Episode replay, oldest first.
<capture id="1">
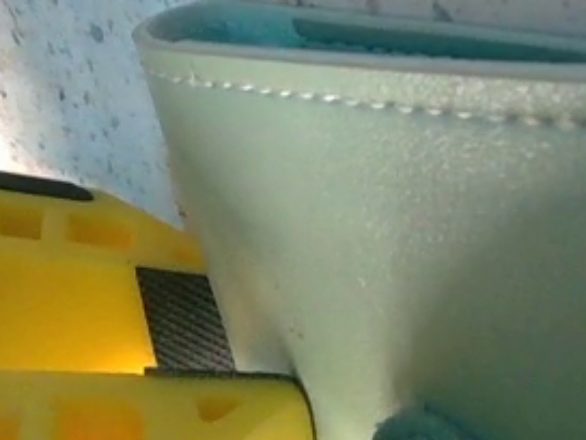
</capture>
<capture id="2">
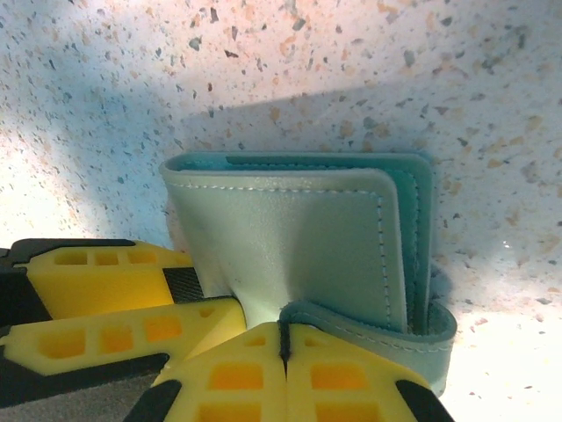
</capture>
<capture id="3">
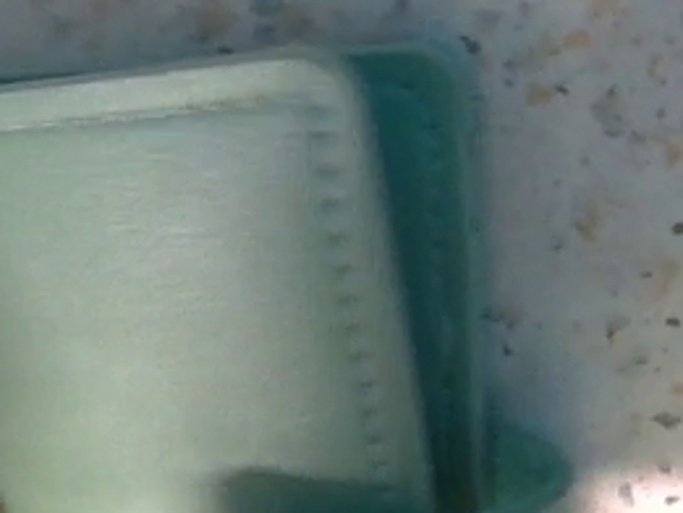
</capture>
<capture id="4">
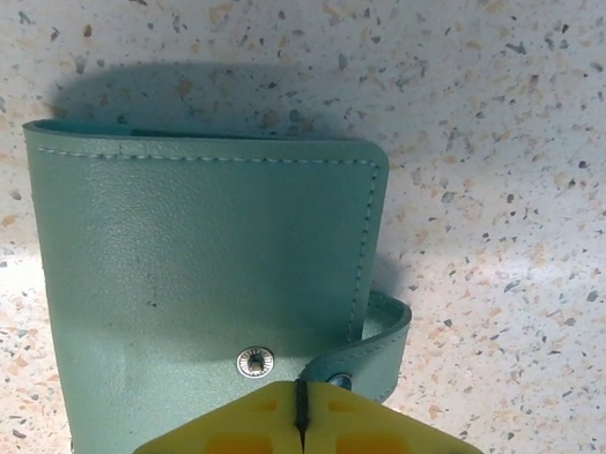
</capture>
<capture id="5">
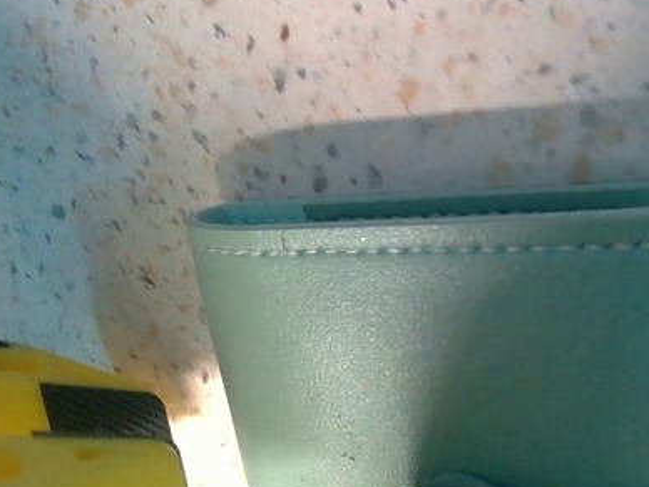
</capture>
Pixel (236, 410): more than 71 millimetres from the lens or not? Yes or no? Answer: yes
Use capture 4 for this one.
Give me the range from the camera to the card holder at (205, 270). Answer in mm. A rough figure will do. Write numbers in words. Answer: ninety-four millimetres
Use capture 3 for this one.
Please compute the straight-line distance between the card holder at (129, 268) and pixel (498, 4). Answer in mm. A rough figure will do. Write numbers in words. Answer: forty-three millimetres
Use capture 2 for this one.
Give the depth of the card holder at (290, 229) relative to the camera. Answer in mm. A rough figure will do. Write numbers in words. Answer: eighty-three millimetres
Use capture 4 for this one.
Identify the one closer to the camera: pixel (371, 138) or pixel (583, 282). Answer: pixel (371, 138)
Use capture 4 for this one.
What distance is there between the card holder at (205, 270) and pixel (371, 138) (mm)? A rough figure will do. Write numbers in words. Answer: fifty-one millimetres
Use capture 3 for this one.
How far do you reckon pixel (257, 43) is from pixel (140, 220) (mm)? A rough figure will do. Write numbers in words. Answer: twenty-two millimetres
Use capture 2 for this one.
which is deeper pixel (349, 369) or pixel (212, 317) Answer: pixel (212, 317)
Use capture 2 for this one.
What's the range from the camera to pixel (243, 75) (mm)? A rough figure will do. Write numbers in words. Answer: ninety-one millimetres
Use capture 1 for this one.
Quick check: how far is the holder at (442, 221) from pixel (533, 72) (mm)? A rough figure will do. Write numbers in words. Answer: eighteen millimetres
